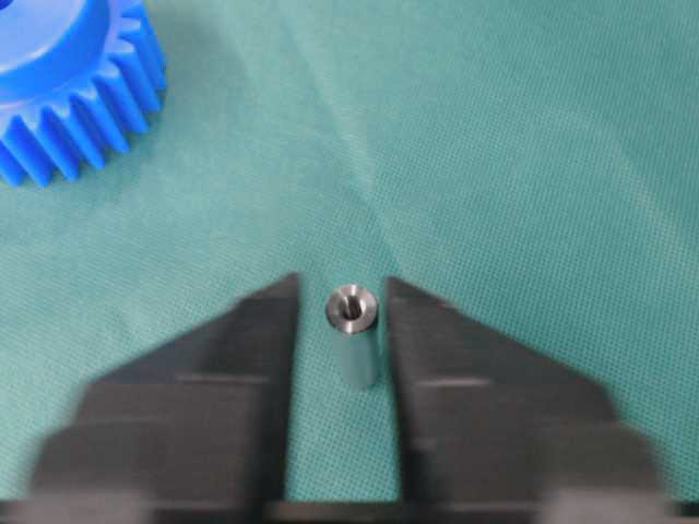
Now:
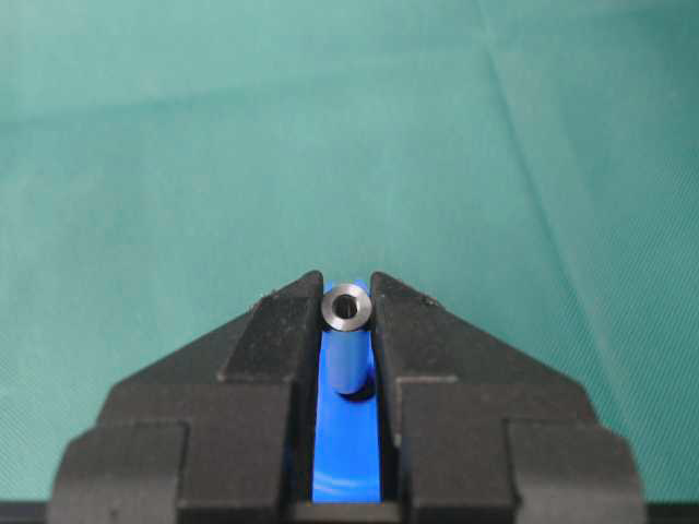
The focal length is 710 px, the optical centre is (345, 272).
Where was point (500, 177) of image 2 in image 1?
out of view
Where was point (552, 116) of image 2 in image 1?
out of view
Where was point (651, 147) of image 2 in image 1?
out of view
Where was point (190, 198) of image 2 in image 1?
out of view
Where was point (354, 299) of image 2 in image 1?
moved
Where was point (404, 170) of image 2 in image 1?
out of view
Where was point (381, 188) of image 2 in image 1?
out of view
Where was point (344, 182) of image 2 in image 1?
out of view
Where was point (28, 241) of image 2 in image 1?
out of view
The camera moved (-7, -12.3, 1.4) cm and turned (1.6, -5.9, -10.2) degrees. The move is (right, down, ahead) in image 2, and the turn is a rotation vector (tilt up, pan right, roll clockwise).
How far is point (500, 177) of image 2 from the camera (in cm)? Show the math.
Same point in image 1: out of view, so can't triangulate
Depth ~ 28.8 cm
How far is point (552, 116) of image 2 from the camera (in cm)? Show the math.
Same point in image 1: out of view, so can't triangulate
Depth ~ 30.1 cm
